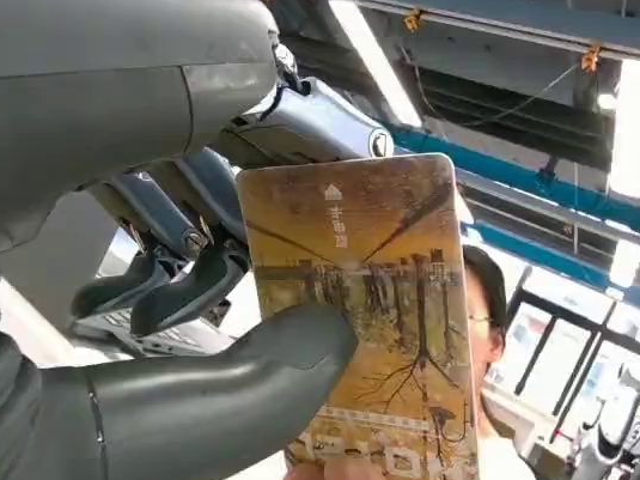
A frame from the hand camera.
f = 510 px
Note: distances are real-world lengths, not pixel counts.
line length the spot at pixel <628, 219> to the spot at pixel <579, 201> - 0.30 m
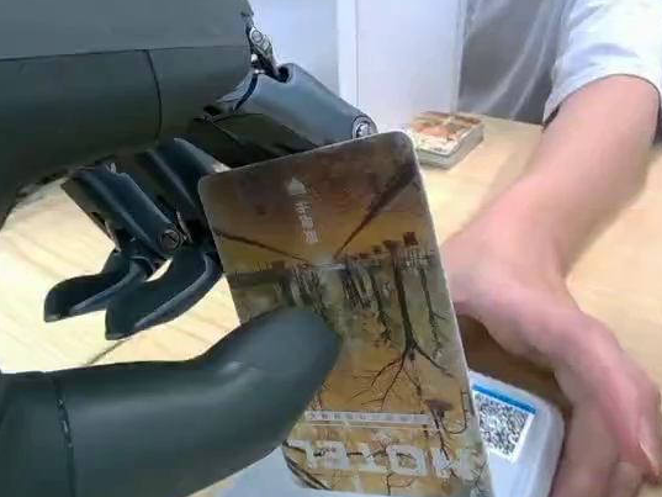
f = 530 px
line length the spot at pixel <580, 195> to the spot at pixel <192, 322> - 0.22 m
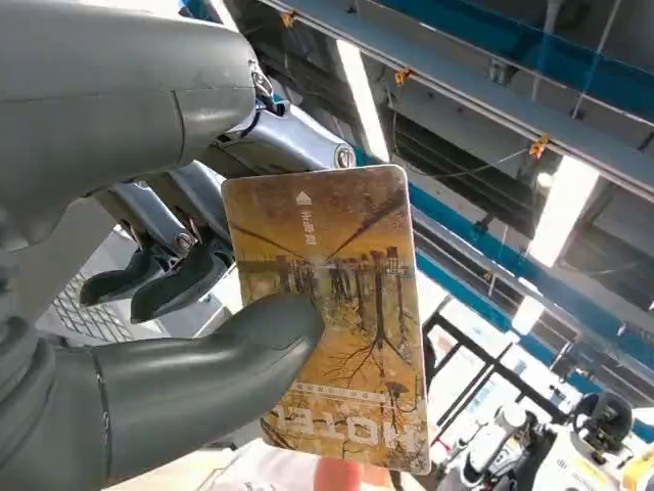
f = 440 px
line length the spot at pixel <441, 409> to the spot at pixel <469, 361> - 0.59 m
